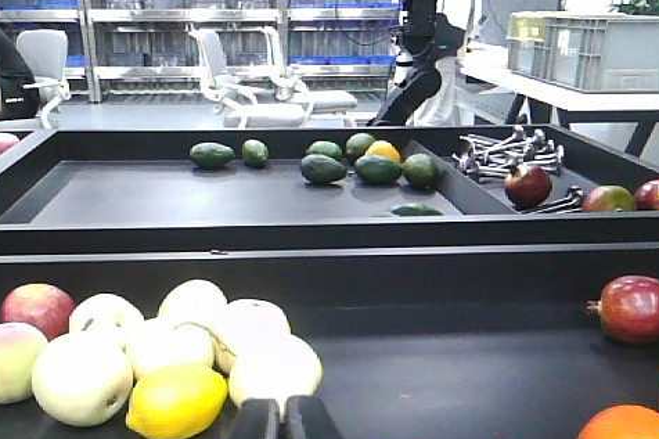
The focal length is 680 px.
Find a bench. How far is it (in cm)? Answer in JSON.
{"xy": [489, 396], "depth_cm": 66.3}
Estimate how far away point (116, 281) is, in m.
0.828
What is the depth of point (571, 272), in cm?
84.8
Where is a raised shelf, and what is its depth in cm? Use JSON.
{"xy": [114, 194], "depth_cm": 131.8}
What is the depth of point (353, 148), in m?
1.521
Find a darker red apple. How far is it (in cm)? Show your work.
Position in the image: (636, 306)
Edges: (617, 278), (658, 340)
Apparent size = √((658 − 617)² + (340 − 278)²) = 74 px
True size ≈ 7.7 cm
Depth = focal length × true size ÷ apparent size = 680 × 7.7 ÷ 74 = 70.8 cm
